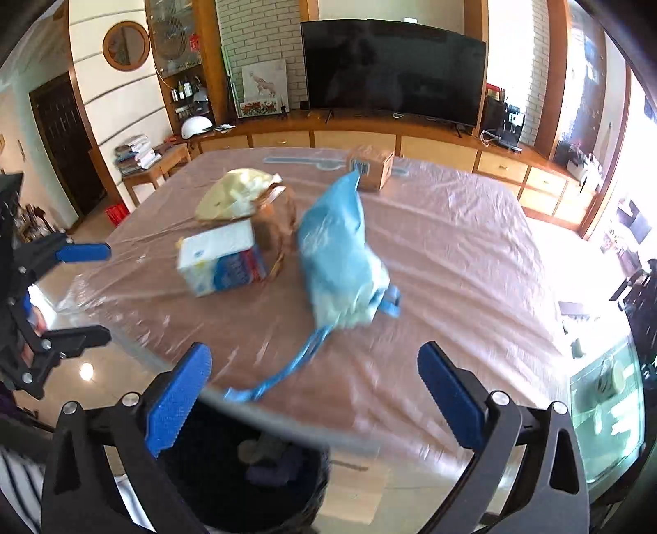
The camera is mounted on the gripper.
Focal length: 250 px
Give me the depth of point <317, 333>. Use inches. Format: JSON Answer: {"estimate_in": 8.1}
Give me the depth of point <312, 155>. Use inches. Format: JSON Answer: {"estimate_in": 17.4}
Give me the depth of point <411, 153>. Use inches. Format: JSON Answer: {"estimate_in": 57.1}
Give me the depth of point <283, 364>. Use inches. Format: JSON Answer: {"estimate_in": 7.6}
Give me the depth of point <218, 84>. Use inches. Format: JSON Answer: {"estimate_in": 58.8}
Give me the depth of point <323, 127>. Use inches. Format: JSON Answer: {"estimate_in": 56.8}
